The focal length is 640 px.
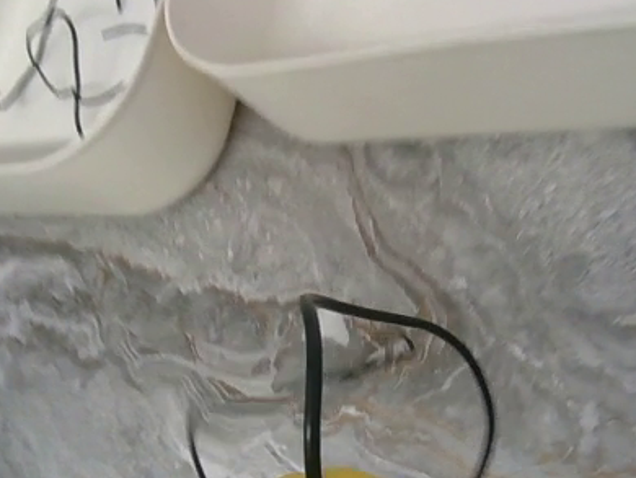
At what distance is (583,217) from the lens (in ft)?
0.754

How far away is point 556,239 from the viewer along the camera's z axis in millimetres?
231

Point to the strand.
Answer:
(310, 392)

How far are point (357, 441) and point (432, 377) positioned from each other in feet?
0.123

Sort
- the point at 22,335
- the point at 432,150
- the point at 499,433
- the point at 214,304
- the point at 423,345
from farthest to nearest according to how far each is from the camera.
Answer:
the point at 22,335, the point at 214,304, the point at 432,150, the point at 423,345, the point at 499,433

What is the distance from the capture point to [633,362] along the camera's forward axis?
0.673 ft

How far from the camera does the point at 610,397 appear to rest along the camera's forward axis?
20.5cm

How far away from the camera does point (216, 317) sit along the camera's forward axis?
0.289m

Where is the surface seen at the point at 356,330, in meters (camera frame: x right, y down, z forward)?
(0.015, 0.037, 0.255)

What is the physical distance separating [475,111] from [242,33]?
12.3 centimetres

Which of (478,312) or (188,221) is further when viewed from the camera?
(188,221)

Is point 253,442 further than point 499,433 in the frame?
Yes

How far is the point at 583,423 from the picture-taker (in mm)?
205

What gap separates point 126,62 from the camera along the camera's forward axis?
38.2 cm

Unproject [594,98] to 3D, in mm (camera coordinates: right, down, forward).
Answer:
(89, -45, 206)

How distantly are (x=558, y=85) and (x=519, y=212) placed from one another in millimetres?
56

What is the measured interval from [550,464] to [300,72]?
6.07 inches

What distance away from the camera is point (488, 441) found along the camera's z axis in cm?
21.7
